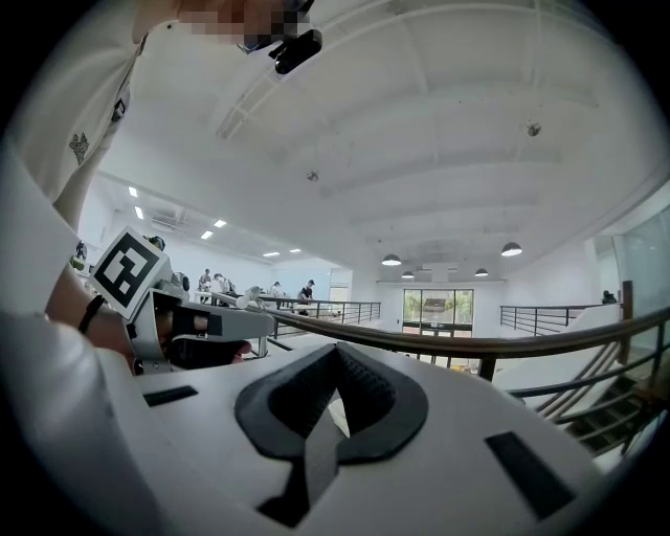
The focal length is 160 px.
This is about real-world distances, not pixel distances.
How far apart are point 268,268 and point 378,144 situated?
6854 millimetres

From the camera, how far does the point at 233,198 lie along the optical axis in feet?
7.574

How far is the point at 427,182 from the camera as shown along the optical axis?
2995mm

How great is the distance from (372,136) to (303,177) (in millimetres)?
1720

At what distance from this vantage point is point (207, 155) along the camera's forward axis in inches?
69.95

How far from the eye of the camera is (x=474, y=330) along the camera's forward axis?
17.290 ft

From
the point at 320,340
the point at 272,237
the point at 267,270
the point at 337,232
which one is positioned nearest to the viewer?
the point at 272,237

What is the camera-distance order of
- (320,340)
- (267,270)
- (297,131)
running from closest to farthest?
(297,131) < (320,340) < (267,270)

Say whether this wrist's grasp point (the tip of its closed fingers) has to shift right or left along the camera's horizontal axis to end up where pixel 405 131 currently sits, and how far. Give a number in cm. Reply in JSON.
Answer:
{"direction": "right", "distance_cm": 114.1}

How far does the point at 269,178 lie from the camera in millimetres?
2755

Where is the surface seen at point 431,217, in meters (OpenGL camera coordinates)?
(2.675, 1.335, -3.986)

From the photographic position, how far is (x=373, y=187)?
3465 mm

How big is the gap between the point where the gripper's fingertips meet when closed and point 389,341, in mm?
652

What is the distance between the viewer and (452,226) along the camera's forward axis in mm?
4166

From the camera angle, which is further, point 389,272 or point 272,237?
point 389,272

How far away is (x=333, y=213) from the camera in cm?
434.8

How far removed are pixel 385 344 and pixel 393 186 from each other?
362.0 centimetres

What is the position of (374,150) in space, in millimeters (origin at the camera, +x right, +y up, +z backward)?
(679, 2109, -2502)

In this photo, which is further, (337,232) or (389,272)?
(389,272)

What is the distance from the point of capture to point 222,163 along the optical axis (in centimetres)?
200.7

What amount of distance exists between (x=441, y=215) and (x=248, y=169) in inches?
186.04

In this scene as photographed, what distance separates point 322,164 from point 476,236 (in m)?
5.146

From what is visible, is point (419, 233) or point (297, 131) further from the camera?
point (419, 233)

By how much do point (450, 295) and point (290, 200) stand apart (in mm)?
7568

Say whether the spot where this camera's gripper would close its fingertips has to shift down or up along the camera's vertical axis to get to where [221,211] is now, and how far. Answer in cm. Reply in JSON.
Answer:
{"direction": "up", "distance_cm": 91.7}

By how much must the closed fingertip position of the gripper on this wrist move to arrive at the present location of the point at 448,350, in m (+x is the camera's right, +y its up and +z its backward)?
(0.446, -0.287, -0.394)

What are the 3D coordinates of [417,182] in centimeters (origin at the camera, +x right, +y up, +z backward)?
(177.7, 182.2, -306.9)
